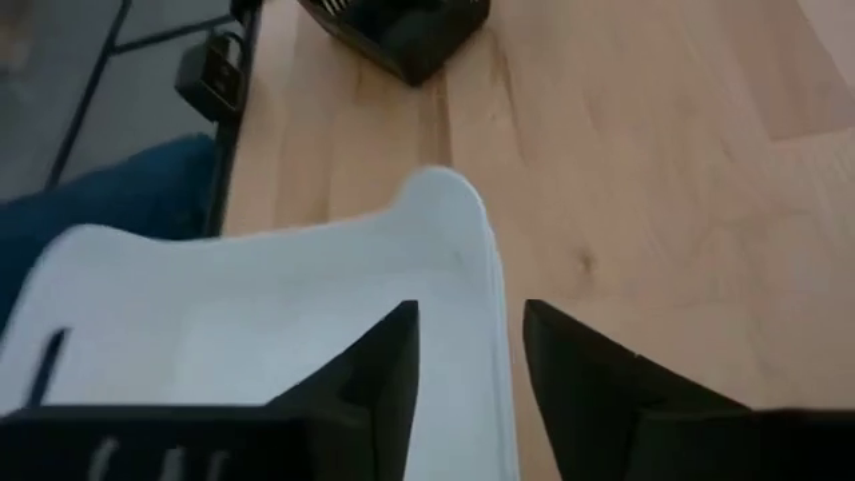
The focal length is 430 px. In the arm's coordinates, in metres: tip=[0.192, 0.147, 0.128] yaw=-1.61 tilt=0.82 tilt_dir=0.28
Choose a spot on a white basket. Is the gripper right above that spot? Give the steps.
White basket: pixel (206, 319)
Where the gripper would land: (533, 375)
Offset right in the picture: about -0.210 m
Offset up in the picture: about 0.041 m
Picture right, in the arm's axes = (cos(yaw), sin(yaw)) = (cos(-1.61), sin(-1.61)) = (-0.039, -0.999)
Picture up, in the arm's axes = (-sin(yaw), cos(yaw)) = (0.999, -0.039)
Move = offset right * picture right + offset up * picture up = -0.210 * (-0.039, -0.999) + 0.041 * (0.999, -0.039) = (0.049, 0.208) m
New position = tip + move = (0.192, 0.147) + (0.049, 0.208) = (0.241, 0.355) m
Length of the move = sqrt(0.049^2 + 0.208^2) = 0.214 m
Lined up (within 0.02 m)? 0.214 >= 0.02, so no
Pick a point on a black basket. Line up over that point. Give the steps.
Black basket: pixel (372, 24)
Where the gripper would land: (533, 375)
Offset right in the picture: about -0.111 m
Offset up in the picture: about 0.299 m
Picture right, in the arm's axes = (cos(yaw), sin(yaw)) = (cos(-1.61), sin(-1.61)) = (-0.039, -0.999)
Picture up, in the arm's axes = (-sin(yaw), cos(yaw)) = (0.999, -0.039)
Move = offset right * picture right + offset up * picture up = -0.111 * (-0.039, -0.999) + 0.299 * (0.999, -0.039) = (0.303, 0.099) m
New position = tip + move = (0.192, 0.147) + (0.303, 0.099) = (0.495, 0.246) m
Length of the move = sqrt(0.303^2 + 0.099^2) = 0.319 m
Lined up before the move (within 0.02 m)? 0.319 >= 0.02, so no
